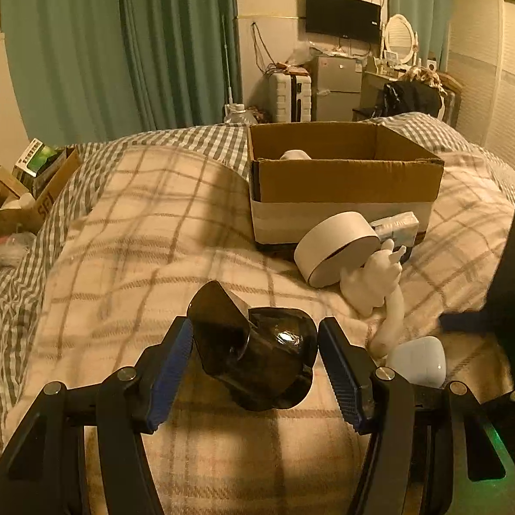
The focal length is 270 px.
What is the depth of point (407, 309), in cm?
22.8
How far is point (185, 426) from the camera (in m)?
0.111
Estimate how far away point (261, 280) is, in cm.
22.4
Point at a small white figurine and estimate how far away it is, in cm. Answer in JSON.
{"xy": [369, 287], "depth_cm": 23.0}
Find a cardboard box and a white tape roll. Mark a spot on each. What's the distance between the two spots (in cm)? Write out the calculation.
Cardboard box: pixel (369, 170), depth ≈ 22.9 cm
White tape roll: pixel (342, 242), depth ≈ 21.8 cm
Gap across the image ≈ 7.8 cm
Depth gap = 22.9 - 21.8 = 1.1 cm
Total distance = sqrt(gap across the image^2 + depth gap^2) = sqrt(7.8^2 + 1.1^2) = 7.9 cm
